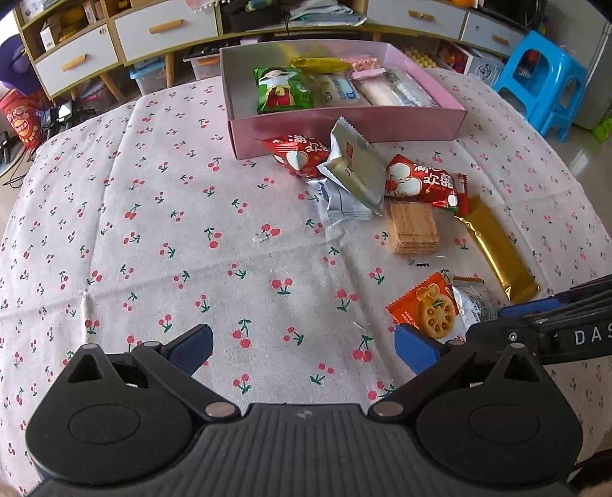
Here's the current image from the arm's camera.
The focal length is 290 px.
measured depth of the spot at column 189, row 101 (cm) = 29.2
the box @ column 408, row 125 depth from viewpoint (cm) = 24.3
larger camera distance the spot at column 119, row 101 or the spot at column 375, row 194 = spot at column 119, row 101
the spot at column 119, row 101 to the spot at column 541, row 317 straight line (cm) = 133.2
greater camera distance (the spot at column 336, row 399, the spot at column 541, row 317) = spot at column 336, row 399
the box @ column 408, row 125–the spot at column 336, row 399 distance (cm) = 24.7
